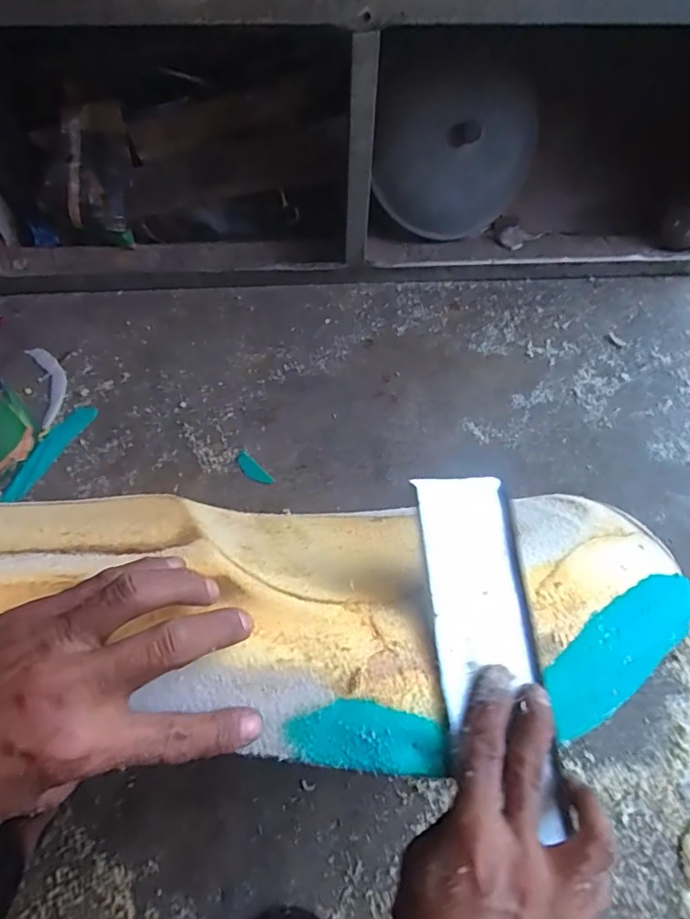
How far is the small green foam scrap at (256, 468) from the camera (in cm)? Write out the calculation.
Edge pixels: (238, 452), (271, 484)
Actual size ≈ 6.1 cm
Size in the image = √((271 - 238)² + (484 - 452)²) = 46 px
Focal length ≈ 540 px
Depth = focal length × actual size / size in the image = 540 × 6.1 / 46 = 71.6 cm
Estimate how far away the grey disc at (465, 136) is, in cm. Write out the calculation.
Edge pixels: (454, 33), (454, 241)
Actual size ≈ 31.0 cm
Size in the image = 241 - 33 = 208 px
Depth = focal length × actual size / size in the image = 540 × 31.0 / 208 = 80.5 cm
